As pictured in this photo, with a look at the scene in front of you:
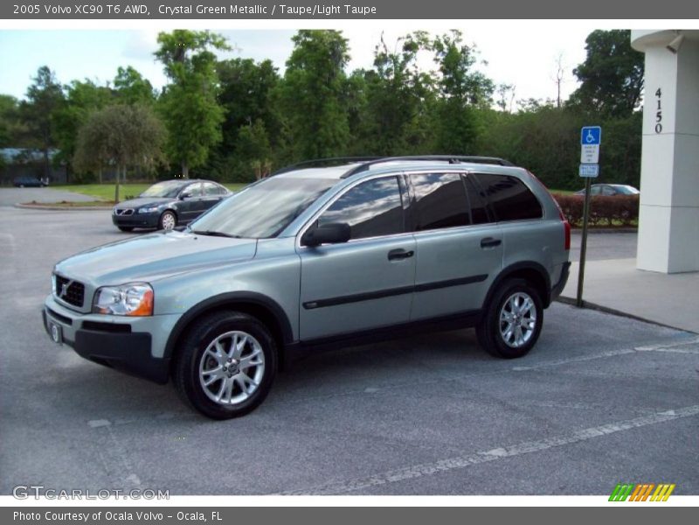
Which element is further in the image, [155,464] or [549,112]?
[549,112]

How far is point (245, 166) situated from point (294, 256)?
61859mm

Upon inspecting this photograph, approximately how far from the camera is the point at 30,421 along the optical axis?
5.13 meters

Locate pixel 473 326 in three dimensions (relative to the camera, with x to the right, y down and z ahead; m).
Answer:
(1.14, 0.59, 6.71)

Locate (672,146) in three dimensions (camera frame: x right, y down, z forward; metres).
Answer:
(5.32, -1.91, 11.96)

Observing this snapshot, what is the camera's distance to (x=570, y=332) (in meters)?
8.23

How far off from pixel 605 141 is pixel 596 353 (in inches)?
1580

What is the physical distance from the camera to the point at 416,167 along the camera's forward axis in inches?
253

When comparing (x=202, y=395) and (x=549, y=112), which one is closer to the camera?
(x=202, y=395)

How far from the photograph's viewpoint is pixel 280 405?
554 centimetres

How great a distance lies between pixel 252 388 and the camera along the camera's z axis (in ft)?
17.3

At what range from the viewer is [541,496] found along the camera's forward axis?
4.03 metres

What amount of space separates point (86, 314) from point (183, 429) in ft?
3.47

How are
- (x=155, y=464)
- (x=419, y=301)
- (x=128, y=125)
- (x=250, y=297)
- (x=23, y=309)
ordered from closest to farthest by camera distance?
(x=155, y=464) → (x=250, y=297) → (x=419, y=301) → (x=23, y=309) → (x=128, y=125)

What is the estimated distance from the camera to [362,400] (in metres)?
5.69

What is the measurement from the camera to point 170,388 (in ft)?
19.4

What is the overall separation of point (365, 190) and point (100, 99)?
80.1 meters

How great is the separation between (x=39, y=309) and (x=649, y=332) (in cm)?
729

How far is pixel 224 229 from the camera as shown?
20.0 feet

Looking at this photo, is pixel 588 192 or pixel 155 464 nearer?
pixel 155 464

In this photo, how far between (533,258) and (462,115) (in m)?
27.4

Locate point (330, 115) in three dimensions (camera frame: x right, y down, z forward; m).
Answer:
(-1.02, -7.97, 39.25)

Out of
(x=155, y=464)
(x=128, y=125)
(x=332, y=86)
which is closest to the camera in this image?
(x=155, y=464)
